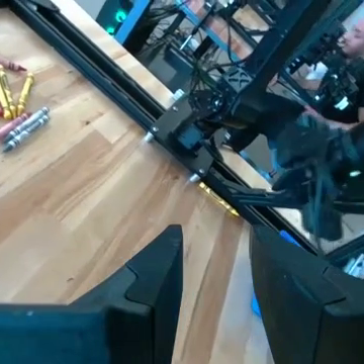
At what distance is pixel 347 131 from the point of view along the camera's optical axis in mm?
388

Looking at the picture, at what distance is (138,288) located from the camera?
63 millimetres

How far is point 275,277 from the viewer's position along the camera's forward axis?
80 millimetres

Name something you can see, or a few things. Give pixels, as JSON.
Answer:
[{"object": "person", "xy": [361, 41]}]

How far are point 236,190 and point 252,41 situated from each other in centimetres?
122.0

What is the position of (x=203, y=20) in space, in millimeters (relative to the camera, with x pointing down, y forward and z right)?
(-718, 1456, 98)

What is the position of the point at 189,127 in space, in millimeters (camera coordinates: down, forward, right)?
(-94, 560, 13)

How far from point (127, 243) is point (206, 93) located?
0.27 meters

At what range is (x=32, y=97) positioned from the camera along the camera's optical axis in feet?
1.50

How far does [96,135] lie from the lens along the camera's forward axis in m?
0.49

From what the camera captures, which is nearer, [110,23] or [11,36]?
[11,36]

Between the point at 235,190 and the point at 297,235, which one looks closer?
the point at 235,190

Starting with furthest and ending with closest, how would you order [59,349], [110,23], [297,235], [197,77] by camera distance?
[197,77] > [110,23] > [297,235] > [59,349]

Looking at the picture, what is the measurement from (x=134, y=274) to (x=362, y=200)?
383 mm

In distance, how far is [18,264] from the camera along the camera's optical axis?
1.042 ft

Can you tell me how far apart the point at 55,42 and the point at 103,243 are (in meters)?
0.37

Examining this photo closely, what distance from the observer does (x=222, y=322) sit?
0.43m

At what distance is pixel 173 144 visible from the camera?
1.889 feet
